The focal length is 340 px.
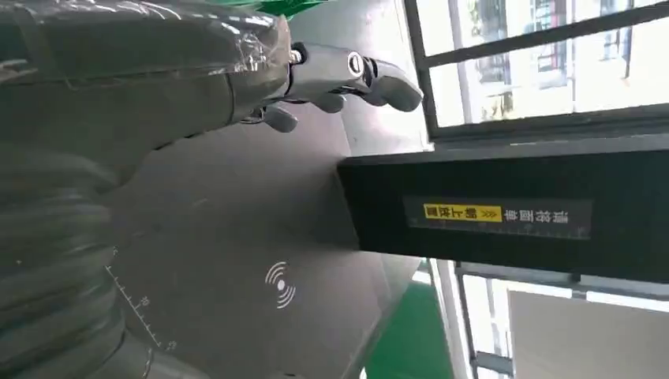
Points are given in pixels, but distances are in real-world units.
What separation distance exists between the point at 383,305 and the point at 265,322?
0.290m

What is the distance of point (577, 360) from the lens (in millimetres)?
2427

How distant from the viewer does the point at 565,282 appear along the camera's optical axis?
2.501 metres

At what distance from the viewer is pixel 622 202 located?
0.995ft

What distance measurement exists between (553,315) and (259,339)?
8.926 ft

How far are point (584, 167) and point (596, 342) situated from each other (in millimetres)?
2751

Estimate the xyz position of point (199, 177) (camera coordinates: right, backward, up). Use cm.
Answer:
(-12.6, -30.2, 1.2)

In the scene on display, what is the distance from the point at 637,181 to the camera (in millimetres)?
291

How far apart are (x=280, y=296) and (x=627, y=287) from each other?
2.834 meters

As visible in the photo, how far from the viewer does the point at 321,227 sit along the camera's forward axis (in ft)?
1.484

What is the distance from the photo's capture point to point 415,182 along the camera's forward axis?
414 millimetres

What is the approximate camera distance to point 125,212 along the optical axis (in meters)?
0.246

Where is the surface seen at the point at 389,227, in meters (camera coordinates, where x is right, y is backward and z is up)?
(0.068, -0.466, -0.050)

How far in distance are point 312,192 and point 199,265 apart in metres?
0.177

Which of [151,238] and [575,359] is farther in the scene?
[575,359]

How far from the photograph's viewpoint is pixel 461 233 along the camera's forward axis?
40.9 centimetres

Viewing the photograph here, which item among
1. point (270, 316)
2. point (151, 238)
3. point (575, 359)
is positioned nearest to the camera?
point (151, 238)

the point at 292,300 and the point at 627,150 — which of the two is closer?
the point at 627,150

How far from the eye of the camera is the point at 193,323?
29.0cm

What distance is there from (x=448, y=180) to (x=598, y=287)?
2712mm

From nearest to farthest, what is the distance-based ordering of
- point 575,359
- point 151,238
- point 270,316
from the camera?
point 151,238 → point 270,316 → point 575,359

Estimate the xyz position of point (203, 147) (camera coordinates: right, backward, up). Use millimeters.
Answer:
(-123, -306, 40)
